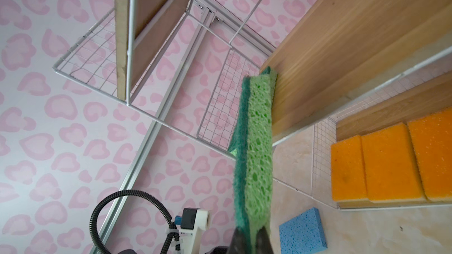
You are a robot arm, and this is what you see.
Input: On the screen, which way vertically is the orange sponge near (394, 182) from the blue sponge near (303, 241)? Up or down?
Output: up
Input: Horizontally in the photo, is the path from the blue sponge near (303, 241) to the orange sponge near (394, 182) to the right or to the left?
Output: right
